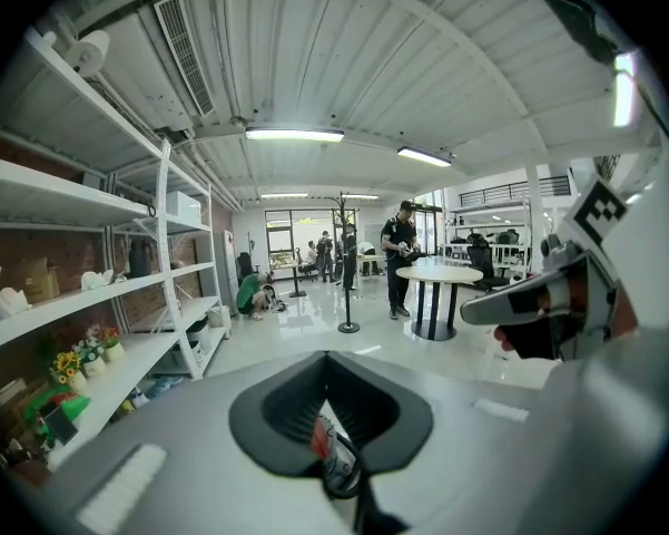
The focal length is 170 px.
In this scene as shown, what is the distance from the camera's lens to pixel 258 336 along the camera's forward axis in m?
1.929

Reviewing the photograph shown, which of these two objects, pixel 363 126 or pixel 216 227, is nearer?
pixel 363 126

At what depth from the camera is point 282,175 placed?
3.592 meters

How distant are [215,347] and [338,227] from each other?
15.869 ft

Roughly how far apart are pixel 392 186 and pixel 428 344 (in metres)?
4.451

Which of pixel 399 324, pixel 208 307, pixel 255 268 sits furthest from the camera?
pixel 255 268

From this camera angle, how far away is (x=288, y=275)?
5.733 m

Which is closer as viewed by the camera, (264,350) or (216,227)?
(264,350)

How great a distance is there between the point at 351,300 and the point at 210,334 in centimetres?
240.1

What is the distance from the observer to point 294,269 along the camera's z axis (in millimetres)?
3746

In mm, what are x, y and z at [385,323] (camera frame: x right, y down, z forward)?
(692, 752, 2145)

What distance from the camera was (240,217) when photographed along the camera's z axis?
4.838m

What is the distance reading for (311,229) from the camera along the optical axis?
535.4cm

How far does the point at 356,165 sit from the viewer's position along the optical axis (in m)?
3.428

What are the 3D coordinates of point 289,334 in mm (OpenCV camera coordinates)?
(-558, 846, 1976)

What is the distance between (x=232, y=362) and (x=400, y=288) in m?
2.296

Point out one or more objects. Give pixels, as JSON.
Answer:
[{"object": "vacuum cleaner", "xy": [336, 459]}]

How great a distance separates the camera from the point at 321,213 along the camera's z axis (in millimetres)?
5397
